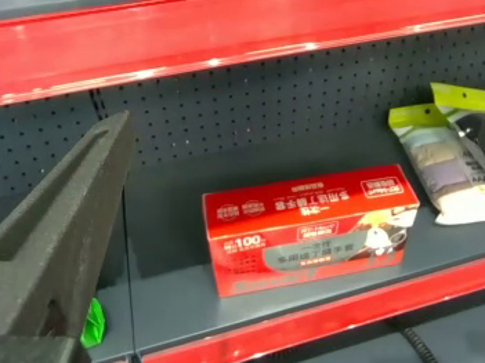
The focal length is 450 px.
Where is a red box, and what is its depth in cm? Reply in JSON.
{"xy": [314, 228], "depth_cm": 49.3}
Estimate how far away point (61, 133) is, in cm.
65.6
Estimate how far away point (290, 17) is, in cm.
25.1
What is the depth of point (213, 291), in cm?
56.3
